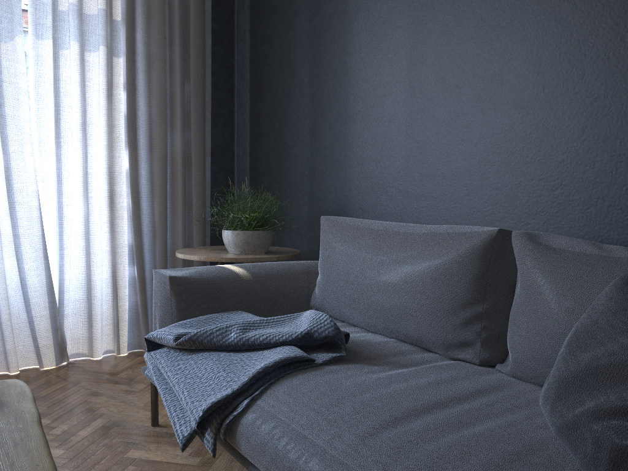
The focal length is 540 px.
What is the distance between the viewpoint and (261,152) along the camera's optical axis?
318cm

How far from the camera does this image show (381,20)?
2.27 metres

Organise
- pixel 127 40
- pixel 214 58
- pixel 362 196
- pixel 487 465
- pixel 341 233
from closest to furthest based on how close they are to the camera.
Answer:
pixel 487 465 < pixel 341 233 < pixel 362 196 < pixel 127 40 < pixel 214 58

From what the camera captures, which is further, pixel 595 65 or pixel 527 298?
pixel 595 65

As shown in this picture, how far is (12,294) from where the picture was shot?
105 inches

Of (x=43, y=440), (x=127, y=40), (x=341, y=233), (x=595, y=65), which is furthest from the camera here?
(x=127, y=40)

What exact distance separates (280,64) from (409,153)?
1.16 m

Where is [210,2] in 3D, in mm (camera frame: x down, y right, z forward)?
(-1393, -600, 3137)

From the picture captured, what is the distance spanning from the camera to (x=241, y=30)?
132 inches

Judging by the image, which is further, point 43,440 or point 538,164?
point 538,164

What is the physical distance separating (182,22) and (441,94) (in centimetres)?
168

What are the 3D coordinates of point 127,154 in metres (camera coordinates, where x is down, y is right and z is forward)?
(-0.48, -1.00, 2.93)

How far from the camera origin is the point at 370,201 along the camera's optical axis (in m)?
2.38

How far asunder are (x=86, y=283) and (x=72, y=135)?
763 mm

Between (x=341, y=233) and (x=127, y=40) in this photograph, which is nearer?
(x=341, y=233)

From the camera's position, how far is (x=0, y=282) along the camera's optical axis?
2.57 m

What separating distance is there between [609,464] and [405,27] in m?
1.80

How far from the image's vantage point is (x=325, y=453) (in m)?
1.09

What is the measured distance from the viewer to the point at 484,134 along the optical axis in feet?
6.09

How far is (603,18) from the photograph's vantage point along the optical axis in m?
1.51

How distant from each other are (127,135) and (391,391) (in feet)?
7.24

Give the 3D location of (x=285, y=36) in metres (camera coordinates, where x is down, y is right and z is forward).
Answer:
(-1.11, -0.15, 2.91)

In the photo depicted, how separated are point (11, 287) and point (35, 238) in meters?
0.27
